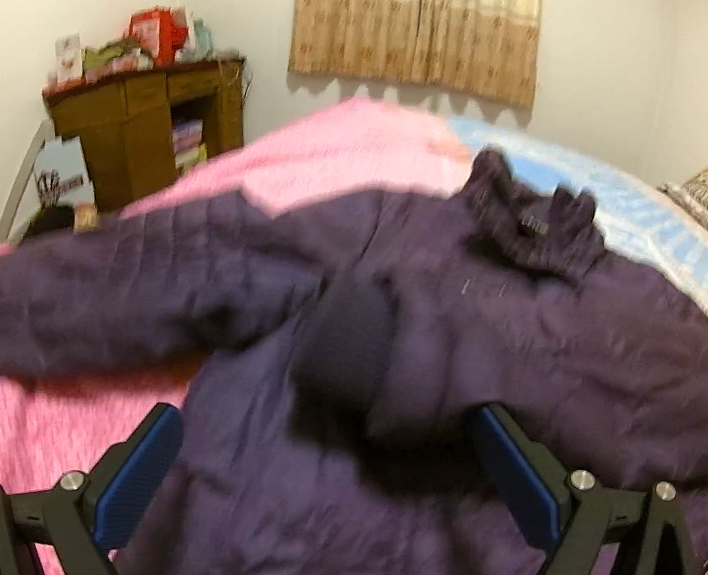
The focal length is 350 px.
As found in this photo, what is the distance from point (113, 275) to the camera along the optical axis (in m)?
0.185

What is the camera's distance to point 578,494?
0.059 meters

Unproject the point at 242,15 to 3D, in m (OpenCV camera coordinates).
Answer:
(-0.664, -1.788, 1.689)

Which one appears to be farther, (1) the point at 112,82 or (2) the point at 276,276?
(1) the point at 112,82

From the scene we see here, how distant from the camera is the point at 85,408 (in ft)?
0.466

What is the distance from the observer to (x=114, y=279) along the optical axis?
0.598ft

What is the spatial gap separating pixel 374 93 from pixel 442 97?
16.40 inches

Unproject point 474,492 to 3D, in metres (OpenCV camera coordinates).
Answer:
(0.054, 0.087, 0.127)

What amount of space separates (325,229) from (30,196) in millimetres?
1752

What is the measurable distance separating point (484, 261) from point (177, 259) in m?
0.226

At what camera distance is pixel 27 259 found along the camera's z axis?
0.183m

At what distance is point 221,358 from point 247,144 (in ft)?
8.006

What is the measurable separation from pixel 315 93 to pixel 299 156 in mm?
1828

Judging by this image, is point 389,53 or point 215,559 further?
point 389,53

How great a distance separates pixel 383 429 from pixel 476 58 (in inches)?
84.20

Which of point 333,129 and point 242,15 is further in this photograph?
point 242,15

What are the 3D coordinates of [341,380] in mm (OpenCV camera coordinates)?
(-4, 36, 133)

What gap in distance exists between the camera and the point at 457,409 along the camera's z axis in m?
0.113

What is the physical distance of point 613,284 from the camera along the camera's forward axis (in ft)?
0.917

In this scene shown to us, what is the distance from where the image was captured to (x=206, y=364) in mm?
167

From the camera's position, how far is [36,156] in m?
1.052

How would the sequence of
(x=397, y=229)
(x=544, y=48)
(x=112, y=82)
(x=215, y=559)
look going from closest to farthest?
(x=215, y=559), (x=397, y=229), (x=112, y=82), (x=544, y=48)

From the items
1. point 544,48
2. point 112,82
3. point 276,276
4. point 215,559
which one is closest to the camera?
point 215,559
